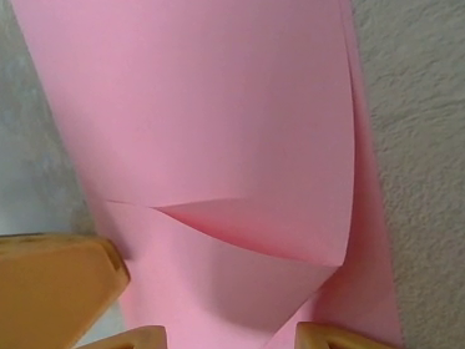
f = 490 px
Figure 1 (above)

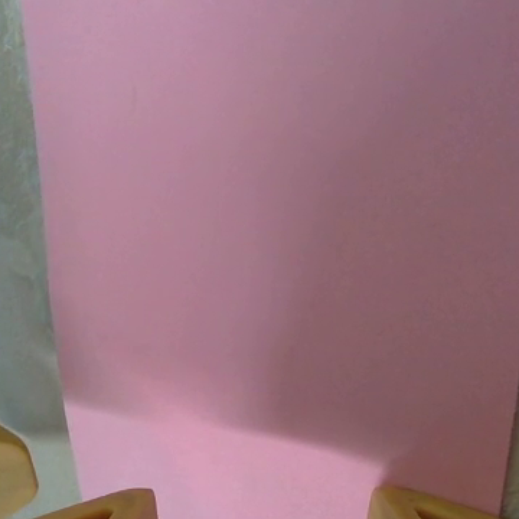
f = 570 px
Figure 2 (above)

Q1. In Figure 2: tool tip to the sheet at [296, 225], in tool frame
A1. 0.004 metres right, 0.045 metres up and 0.013 metres forward

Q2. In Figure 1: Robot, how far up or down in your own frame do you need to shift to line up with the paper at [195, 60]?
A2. 0.050 metres up

